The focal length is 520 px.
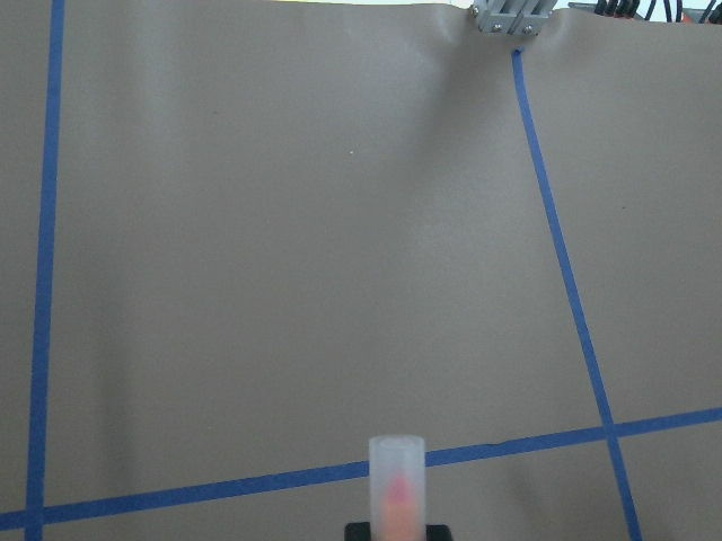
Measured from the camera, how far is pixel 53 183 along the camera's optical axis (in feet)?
1.26

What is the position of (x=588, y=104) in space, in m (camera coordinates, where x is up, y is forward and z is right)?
(0.162, 0.502, 0.218)

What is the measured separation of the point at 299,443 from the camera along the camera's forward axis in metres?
0.36

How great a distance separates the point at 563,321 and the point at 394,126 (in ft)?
0.71

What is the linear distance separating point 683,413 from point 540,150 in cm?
25.1

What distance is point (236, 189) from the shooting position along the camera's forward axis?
40.9 centimetres

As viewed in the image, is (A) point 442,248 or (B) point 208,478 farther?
(A) point 442,248

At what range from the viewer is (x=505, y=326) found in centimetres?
41.7

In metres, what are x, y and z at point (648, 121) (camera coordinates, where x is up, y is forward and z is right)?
(0.148, 0.511, 0.281)

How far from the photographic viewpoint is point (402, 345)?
396 mm

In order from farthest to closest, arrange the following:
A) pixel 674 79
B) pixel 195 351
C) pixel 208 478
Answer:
pixel 674 79 > pixel 195 351 > pixel 208 478

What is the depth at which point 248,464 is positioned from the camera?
1.153 ft

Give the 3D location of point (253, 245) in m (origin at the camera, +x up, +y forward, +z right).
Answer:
(0.021, 0.398, -0.082)

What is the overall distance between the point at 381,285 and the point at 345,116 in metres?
0.15

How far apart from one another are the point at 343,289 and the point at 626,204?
0.28 meters

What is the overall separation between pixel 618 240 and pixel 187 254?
36.4 centimetres

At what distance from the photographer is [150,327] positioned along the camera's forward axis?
36.6 cm

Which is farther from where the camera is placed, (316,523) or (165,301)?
(165,301)

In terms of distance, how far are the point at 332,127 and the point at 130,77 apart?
16.6 centimetres

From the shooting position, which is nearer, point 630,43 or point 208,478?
point 208,478

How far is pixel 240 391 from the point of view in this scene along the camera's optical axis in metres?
0.36

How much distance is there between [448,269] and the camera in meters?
0.42

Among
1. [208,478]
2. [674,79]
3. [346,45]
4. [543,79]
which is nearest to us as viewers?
[208,478]
